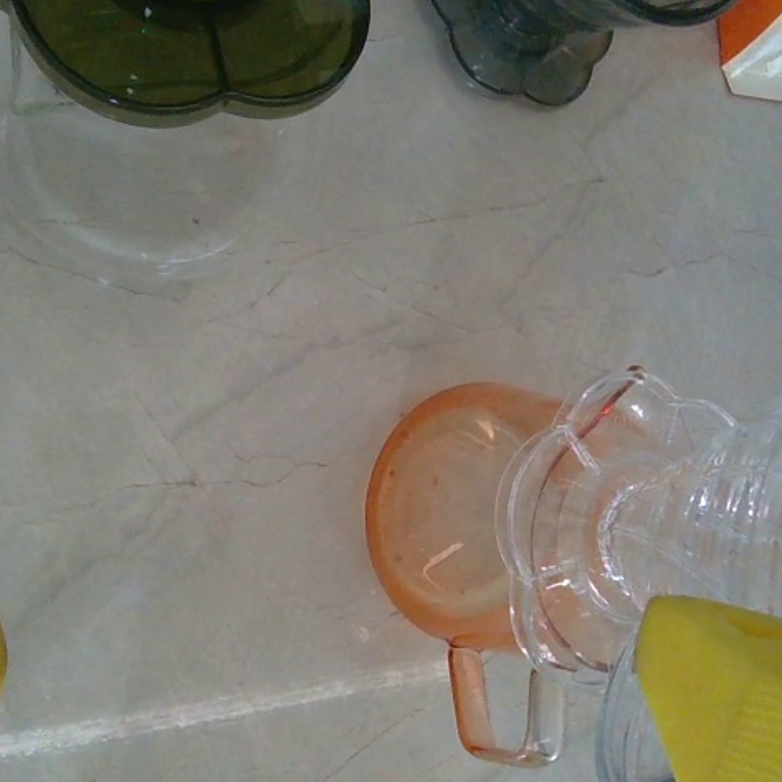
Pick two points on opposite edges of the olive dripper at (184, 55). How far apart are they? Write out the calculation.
Real size ≈ 6.7 cm
Opposite edges: (33, 55), (359, 55)
Size in the image = 359 - 33 = 326 px
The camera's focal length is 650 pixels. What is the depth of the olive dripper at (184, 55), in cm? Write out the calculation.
Depth = focal length × real size / size in the image = 650 × 6.7 / 326 = 13.4 cm
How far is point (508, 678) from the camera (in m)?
0.273
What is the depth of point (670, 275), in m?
0.319
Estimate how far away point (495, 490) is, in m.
0.277
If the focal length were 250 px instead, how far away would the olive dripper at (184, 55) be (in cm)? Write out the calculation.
Depth = focal length × real size / size in the image = 250 × 6.7 / 326 = 5.1 cm
